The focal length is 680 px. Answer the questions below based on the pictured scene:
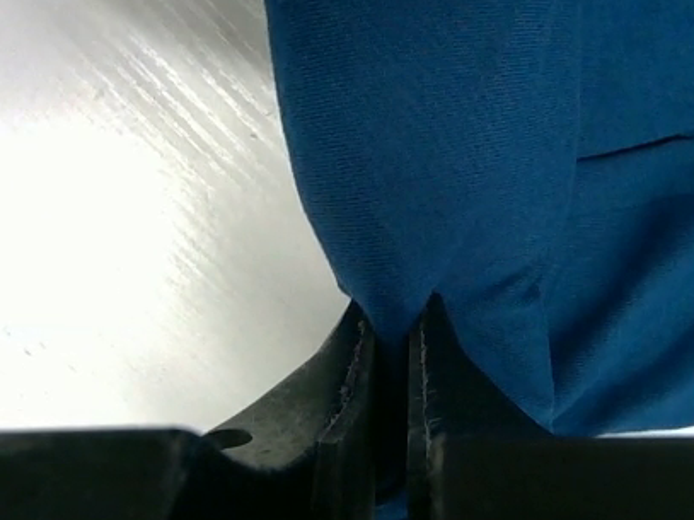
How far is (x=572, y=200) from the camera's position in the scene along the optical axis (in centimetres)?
16.3

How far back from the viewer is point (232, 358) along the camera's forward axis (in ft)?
0.59

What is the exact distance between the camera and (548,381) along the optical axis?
16.2 cm

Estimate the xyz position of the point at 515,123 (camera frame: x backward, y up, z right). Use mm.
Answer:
(-135, 28, 35)

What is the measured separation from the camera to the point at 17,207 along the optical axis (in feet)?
0.56

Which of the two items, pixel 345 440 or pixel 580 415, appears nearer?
pixel 345 440

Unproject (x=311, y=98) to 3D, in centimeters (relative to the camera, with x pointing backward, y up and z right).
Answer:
(-11.6, 2.8, -0.6)

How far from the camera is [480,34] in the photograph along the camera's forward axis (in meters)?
0.12

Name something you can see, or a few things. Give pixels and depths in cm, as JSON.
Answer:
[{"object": "blue cloth", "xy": [676, 116], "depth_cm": 16.2}]

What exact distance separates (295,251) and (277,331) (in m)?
0.02

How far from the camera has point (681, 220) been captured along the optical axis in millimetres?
165

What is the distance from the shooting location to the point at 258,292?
0.583 feet

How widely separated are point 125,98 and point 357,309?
8.2 cm

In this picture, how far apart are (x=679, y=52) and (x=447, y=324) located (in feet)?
0.33

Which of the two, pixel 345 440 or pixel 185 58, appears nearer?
pixel 345 440

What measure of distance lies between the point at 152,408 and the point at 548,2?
13.8cm

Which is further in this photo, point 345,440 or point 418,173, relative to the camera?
point 418,173

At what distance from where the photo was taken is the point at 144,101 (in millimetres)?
168
